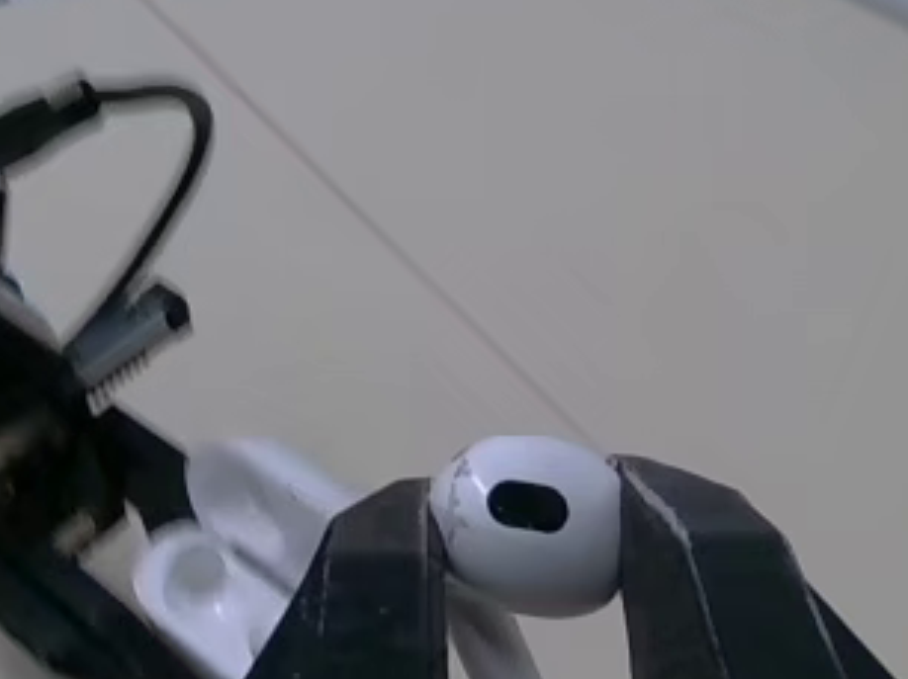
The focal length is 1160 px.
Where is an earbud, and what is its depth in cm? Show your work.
Pixel: (523, 505)
Endpoints: (525, 437), (525, 612)
Size in the image = 612 - 437 = 175 px
Physical size ≈ 1.5 cm
Distance from the camera = focal length × physical size / size in the image = 1160 × 1.5 / 175 = 9.9 cm
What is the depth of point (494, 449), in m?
0.10
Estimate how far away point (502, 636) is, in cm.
10.3
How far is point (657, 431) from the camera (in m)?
0.44
